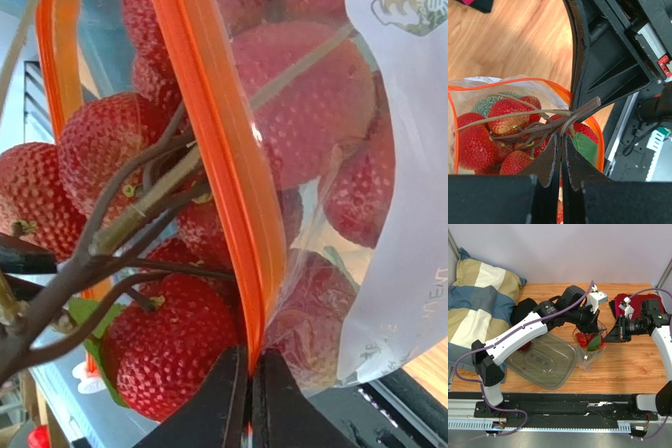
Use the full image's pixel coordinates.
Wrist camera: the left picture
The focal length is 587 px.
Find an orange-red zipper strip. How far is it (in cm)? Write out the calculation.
Pixel: (222, 129)
Opposite edges: (203, 159), (259, 144)
Apparent size = sqrt((259 - 203)^2 + (159 - 144)^2) = 58 px
Actual size: about 1.0 cm
Distance = focal length * actual size / apparent size = 587 * 1.0 / 58 = 10.1 cm
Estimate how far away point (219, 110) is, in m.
0.102
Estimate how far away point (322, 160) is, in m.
0.120
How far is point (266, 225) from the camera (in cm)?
11.0
